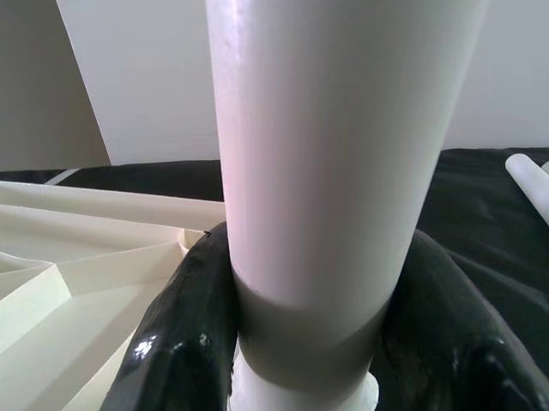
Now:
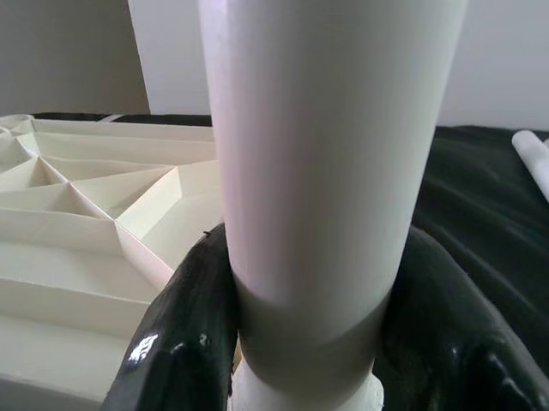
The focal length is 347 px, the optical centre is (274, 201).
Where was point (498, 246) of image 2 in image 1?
[520, 322]
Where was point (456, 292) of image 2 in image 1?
on the gripper
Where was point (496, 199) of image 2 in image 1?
[503, 249]
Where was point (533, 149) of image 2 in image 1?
[533, 179]
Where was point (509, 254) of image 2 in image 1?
[537, 336]
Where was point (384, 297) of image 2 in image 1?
on the gripper
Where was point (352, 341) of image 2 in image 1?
on the gripper
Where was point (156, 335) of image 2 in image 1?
on the gripper
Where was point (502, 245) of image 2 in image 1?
[524, 320]
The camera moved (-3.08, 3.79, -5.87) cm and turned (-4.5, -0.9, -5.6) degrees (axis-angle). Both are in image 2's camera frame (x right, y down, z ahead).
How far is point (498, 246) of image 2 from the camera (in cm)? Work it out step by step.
In image 1: (520, 322)
Lens distortion: small
Without the rotation = (520, 322) rotated by (4.5, 0.9, 5.6) degrees = (510, 316)
Shift in y = 316 − 246 = 70 px
Pixels from centre = 316 − 201 = 115 px
Depth = (focal length × move down − pixels from centre × move ahead) ÷ shift = (347 × 3.79 − 115 × (-5.87)) ÷ 70 = (1315.13 − (-675.05)) ÷ 70 = 1990.18 ÷ 70 = 28.4 cm
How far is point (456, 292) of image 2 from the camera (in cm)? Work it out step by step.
In image 1: it moves with the camera, so can't triangulate
Depth ≈ 5.9 cm
